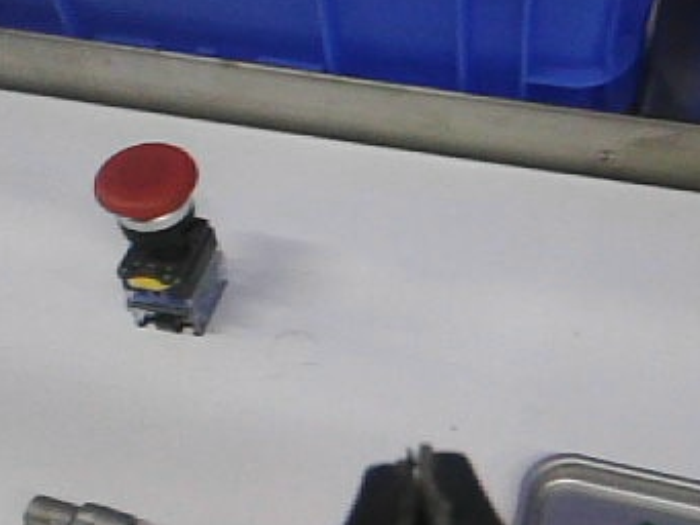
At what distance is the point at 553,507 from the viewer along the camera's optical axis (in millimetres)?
358

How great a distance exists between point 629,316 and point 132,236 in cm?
20.3

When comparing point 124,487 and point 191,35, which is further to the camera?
point 191,35

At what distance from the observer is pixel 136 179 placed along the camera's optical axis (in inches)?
14.98

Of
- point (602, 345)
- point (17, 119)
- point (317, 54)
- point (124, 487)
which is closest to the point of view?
point (124, 487)

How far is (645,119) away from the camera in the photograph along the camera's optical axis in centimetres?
44.2

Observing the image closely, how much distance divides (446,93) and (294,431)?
0.574ft

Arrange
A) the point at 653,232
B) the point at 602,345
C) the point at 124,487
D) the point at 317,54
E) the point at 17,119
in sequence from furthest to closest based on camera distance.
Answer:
the point at 17,119, the point at 317,54, the point at 653,232, the point at 602,345, the point at 124,487

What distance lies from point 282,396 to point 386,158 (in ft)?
0.471

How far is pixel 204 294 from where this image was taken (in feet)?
1.382

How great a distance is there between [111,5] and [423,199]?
180 mm

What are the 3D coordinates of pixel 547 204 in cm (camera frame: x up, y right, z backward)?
(2.7, 9.1, -46.2)

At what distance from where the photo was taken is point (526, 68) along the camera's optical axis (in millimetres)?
447

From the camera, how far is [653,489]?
0.356m

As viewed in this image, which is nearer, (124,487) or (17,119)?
(124,487)

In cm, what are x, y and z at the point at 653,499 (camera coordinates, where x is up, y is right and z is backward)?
(-8.4, 10.8, -35.6)

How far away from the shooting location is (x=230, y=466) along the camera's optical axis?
1.255 feet

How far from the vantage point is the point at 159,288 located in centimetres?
40.0

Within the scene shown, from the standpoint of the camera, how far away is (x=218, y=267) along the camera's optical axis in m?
0.432

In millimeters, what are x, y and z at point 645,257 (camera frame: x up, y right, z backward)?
(2, 129, -435)

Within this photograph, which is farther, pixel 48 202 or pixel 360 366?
pixel 48 202

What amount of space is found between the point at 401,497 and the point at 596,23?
0.356 metres

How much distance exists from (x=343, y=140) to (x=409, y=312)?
0.379 ft
